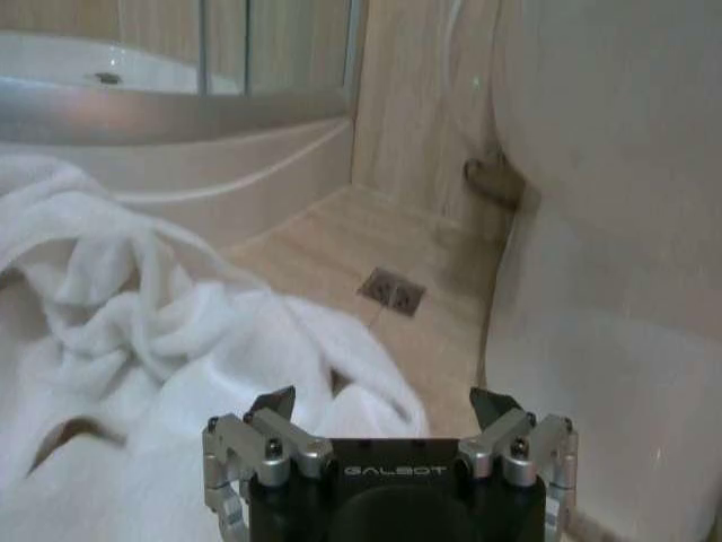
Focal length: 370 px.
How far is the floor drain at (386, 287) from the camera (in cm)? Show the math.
Real size ≈ 10.3 cm
Opposite edges: (367, 279), (419, 303)
Size in pixels = sqrt((419 - 367)^2 + (303 - 279)^2) = 57 px
Depth = focal length * real size / size in pixels = 370 * 10.3 / 57 = 66.9 cm
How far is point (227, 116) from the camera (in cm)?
61.7
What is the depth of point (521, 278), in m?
0.40
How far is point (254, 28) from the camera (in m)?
0.63
